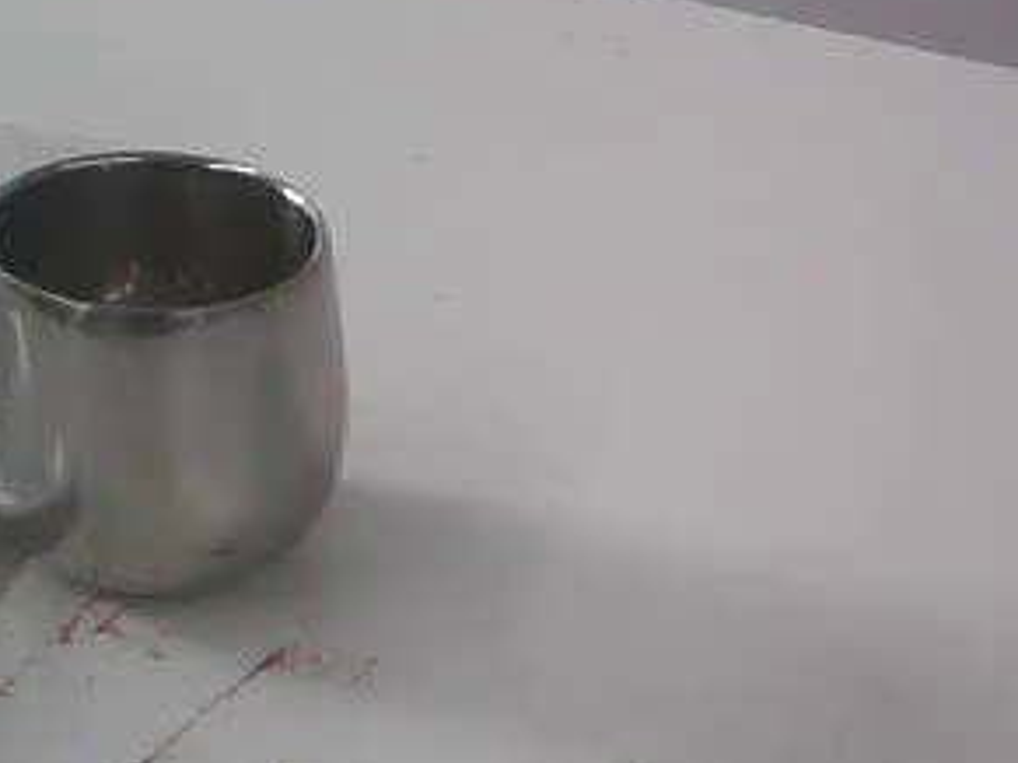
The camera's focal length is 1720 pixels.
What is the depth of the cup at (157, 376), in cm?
38.0
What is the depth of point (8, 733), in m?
0.354
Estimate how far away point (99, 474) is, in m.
0.360
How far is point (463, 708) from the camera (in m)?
0.377
